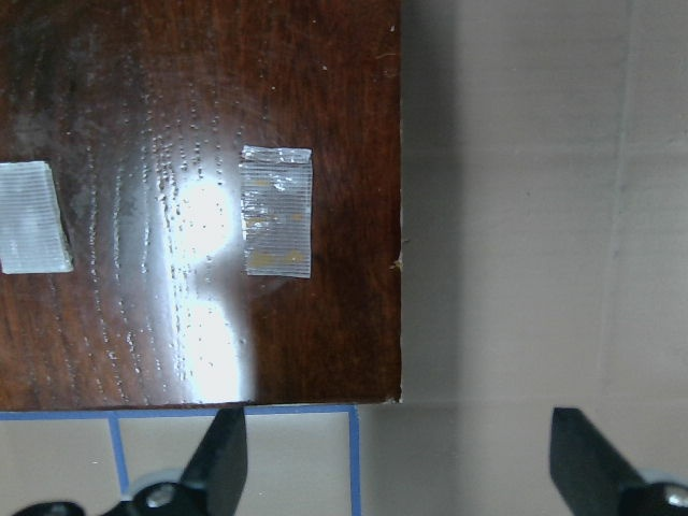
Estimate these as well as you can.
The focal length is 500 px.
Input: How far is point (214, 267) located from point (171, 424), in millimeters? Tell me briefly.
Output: Measured point to point, point (214, 267) and point (171, 424) are 331 mm apart.
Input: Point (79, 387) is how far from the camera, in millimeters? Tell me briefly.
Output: In camera coordinates, point (79, 387) has a depth of 259 mm.
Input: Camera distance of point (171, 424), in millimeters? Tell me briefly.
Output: The camera is separated from point (171, 424) by 506 mm.
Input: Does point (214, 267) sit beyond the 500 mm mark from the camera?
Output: no
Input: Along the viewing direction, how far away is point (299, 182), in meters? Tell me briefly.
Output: Along the camera's viewing axis, point (299, 182) is 0.23 m out.
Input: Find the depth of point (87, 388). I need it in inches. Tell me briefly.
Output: From the viewpoint of this photo, point (87, 388) is 10 in away.
